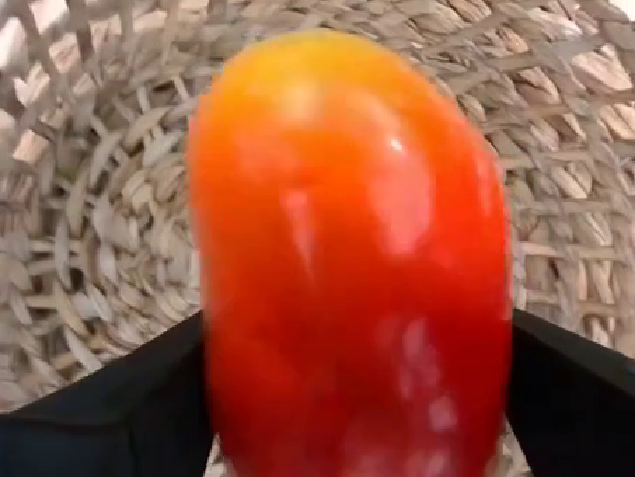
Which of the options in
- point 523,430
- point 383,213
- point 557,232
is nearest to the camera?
point 383,213

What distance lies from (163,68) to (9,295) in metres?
0.12

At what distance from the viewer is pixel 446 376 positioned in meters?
0.07

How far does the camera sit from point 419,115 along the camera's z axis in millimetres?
70

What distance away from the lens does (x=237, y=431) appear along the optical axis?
76 millimetres

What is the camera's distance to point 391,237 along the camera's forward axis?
0.218 ft

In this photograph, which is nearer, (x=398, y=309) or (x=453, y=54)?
(x=398, y=309)

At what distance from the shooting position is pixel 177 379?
2.80 inches

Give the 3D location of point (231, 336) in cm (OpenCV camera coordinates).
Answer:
(-1.4, 1.6, 7.3)

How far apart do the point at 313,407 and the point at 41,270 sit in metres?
0.17

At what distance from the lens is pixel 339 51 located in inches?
2.83

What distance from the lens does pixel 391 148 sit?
67 mm

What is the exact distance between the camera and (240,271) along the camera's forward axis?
70mm

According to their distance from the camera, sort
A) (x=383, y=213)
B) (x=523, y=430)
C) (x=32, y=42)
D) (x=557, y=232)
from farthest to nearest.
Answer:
(x=557, y=232) → (x=32, y=42) → (x=523, y=430) → (x=383, y=213)

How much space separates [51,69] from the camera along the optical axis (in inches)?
7.49

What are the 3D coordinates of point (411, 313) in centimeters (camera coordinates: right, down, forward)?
(1.4, 1.1, 6.8)

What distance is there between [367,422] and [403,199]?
0.04m

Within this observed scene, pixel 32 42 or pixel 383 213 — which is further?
pixel 32 42

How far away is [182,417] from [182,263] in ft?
0.44

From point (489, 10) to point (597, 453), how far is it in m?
0.17

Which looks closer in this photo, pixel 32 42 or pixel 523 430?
pixel 523 430

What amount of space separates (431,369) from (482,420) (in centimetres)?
1.5

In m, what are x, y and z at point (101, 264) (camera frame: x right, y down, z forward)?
(-0.095, 0.011, 0.201)
